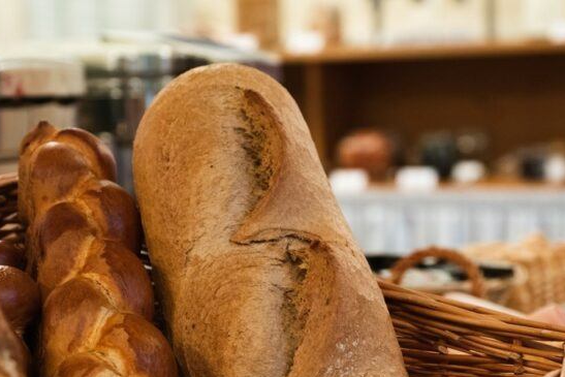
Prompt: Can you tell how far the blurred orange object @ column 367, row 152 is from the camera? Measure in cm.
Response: About 398.5 centimetres.

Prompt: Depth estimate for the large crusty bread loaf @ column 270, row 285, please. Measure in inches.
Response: About 49.2 inches.

